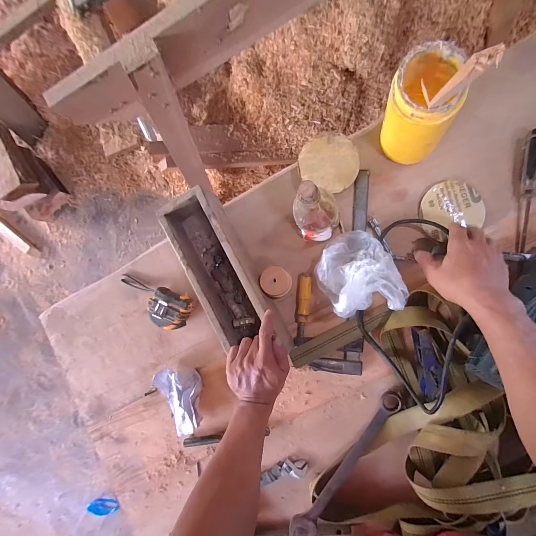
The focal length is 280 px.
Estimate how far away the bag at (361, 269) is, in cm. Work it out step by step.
Edges: (351, 231), (392, 310)
Actual size ≈ 14.3 cm
Size in the image = √((392 − 351)² + (310 − 231)²) = 89 px
Depth = focal length × actual size ÷ size in the image = 280 × 14.3 ÷ 89 = 45.0 cm
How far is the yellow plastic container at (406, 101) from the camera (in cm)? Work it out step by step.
Edges: (453, 42), (390, 160)
Actual size ≈ 19.7 cm
Size in the image = √((453 − 390)² + (160 − 42)²) = 134 px
Depth = focal length × actual size ÷ size in the image = 280 × 19.7 ÷ 134 = 41.2 cm
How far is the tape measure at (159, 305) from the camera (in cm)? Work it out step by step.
Edges: (121, 280), (192, 310)
Actual size ≈ 14.9 cm
Size in the image = √((192 − 121)² + (310 − 280)²) = 77 px
Depth = focal length × actual size ÷ size in the image = 280 × 14.9 ÷ 77 = 54.2 cm
